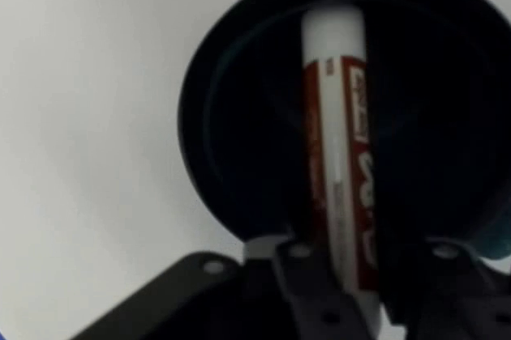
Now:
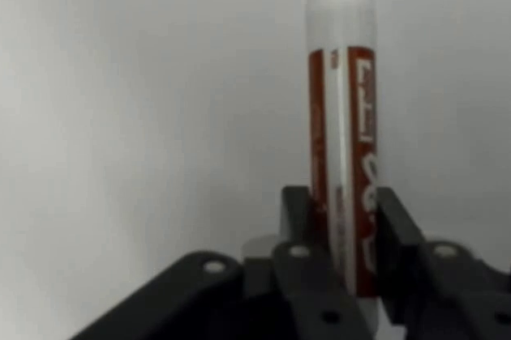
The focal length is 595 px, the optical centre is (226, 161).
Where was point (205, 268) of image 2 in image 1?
on the gripper
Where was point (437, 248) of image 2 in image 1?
on the gripper
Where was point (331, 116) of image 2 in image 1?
moved
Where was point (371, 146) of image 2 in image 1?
moved
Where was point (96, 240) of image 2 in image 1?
out of view
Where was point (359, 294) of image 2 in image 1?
on the gripper
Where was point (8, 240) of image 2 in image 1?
out of view
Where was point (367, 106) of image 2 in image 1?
moved
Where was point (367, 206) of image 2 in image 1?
on the gripper
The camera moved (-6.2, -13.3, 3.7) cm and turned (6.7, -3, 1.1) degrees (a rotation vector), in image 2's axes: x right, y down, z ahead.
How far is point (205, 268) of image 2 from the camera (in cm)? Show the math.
In image 1: it moves with the camera, so can't triangulate
Depth by eye: about 11.9 cm
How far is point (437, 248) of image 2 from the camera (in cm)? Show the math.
In image 1: it moves with the camera, so can't triangulate
Depth by eye: about 12.9 cm
